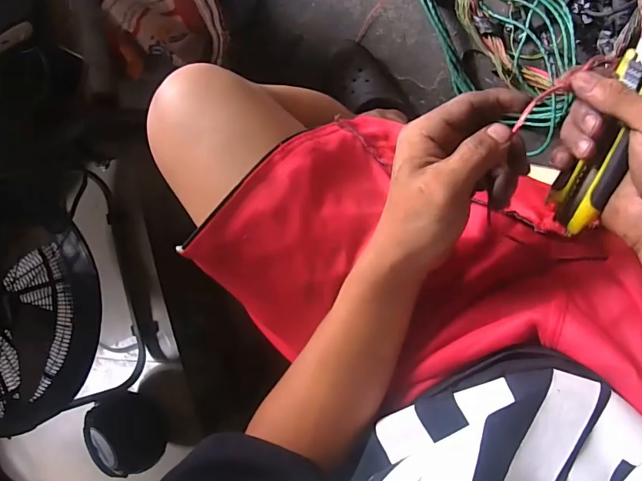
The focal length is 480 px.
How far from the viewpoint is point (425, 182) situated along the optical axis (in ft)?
0.845

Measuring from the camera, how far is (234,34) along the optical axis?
980mm

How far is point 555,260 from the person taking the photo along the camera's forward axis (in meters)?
0.331

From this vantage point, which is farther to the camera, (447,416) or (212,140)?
(212,140)

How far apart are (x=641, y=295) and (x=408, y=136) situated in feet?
0.673

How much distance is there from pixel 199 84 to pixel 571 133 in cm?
27.3

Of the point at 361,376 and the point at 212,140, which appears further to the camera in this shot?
the point at 212,140

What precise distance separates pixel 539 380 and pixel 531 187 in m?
0.175

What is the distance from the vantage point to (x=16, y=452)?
1761mm

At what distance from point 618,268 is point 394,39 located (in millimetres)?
648

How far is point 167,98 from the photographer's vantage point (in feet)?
1.213

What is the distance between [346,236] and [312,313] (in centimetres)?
6.1

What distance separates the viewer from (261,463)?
30.9 centimetres

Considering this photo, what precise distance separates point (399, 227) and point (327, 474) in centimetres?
17.4

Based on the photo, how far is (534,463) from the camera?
23.0 centimetres

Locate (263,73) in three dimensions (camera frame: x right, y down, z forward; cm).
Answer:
(-11.9, -35.6, 96.0)

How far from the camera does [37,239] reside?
3.390ft

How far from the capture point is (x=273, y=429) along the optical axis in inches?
12.95

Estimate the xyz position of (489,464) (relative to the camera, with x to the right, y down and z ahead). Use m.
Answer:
(0.090, 0.116, 0.219)

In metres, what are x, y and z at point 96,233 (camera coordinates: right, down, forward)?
(-0.561, -0.021, 1.101)
